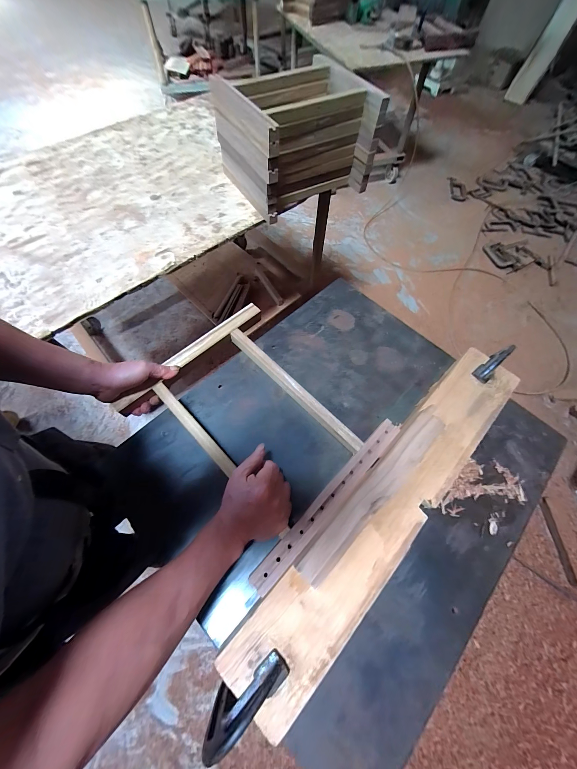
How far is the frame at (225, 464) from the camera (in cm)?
45.9
